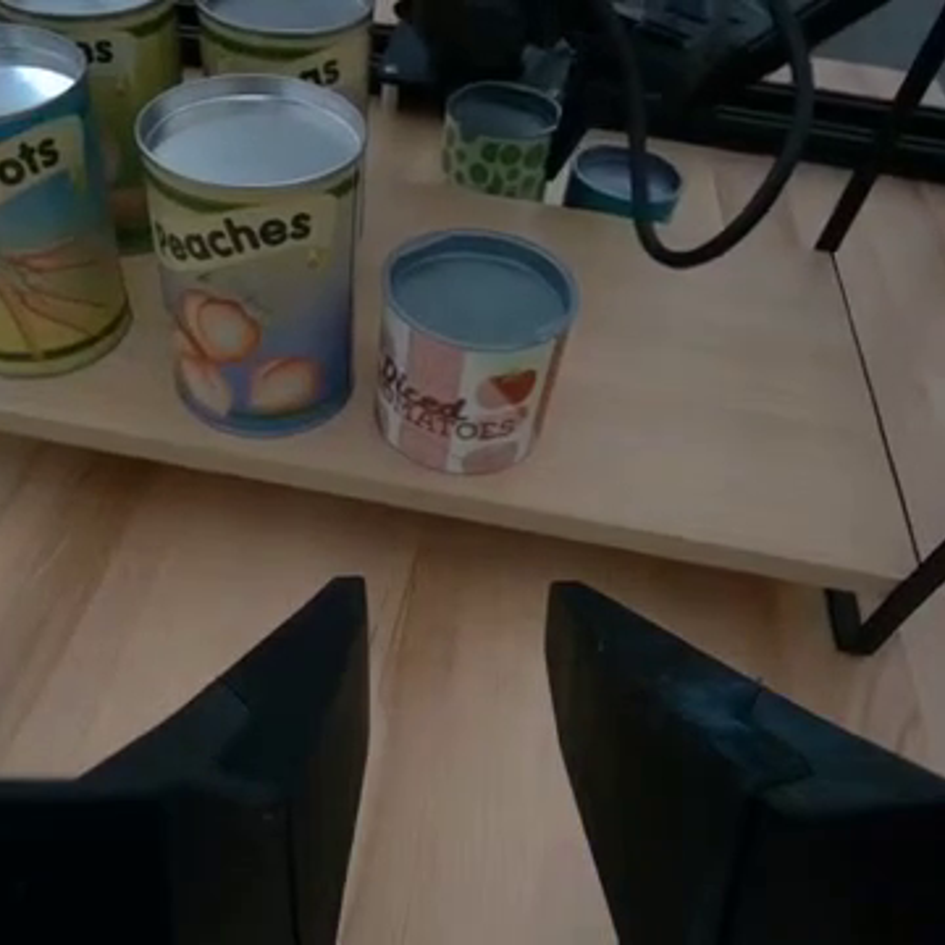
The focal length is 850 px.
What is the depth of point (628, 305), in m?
0.374
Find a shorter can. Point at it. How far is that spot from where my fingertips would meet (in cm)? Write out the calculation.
Where the fingertips would meet: pixel (473, 628), depth ≈ 11.0 cm
Shorter can: pixel (468, 347), depth ≈ 25.4 cm
Ahead = object depth − fingertip depth = 25.4 − 11.0 = 14.4 cm
Right of the fingertips ≈ 1.2 cm
Down from the fingertips ≈ -5.8 cm
Distance = √(ahead² + right² + down²) = √(14.4² + 1.2² + (-5.8)²) = 15.6 cm
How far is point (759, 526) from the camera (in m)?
0.295
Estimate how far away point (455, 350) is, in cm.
25.6
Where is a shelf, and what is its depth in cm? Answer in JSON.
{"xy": [704, 423], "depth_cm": 32.8}
